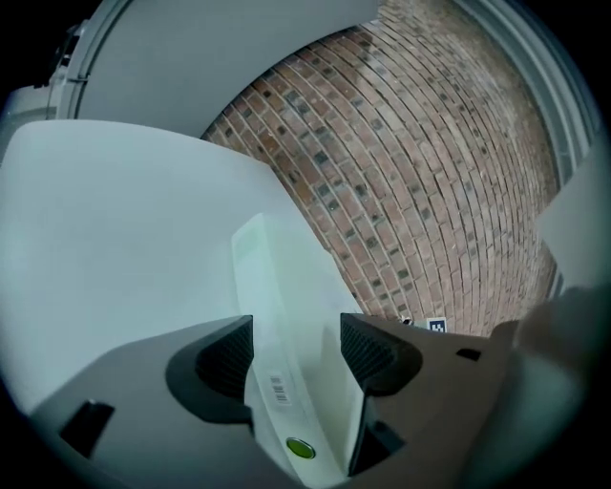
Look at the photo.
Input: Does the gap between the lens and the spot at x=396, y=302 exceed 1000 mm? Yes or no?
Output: No
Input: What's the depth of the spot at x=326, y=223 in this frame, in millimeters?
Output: About 538 mm
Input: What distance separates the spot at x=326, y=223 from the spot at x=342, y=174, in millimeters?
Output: About 187 mm
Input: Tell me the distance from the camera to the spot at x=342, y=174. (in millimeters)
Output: About 470 mm
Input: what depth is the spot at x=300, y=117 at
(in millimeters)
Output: About 433 mm
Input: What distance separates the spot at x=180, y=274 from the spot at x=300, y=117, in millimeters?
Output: About 602 mm
